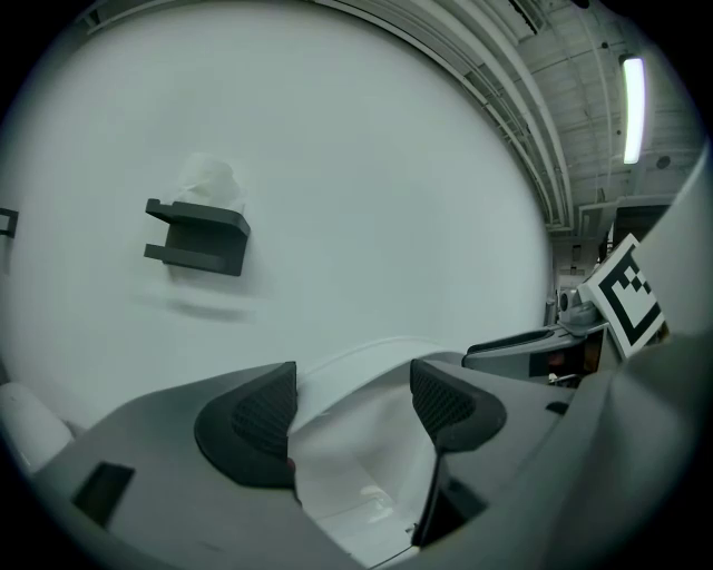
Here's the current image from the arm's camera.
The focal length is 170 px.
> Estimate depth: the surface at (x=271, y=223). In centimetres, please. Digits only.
30.7
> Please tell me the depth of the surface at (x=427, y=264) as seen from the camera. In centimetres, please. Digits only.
48.7
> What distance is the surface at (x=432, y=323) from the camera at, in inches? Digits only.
20.1
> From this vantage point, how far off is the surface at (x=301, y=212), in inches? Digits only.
13.0
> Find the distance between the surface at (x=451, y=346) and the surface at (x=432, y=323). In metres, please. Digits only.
0.174
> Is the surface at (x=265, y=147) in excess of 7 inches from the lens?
yes
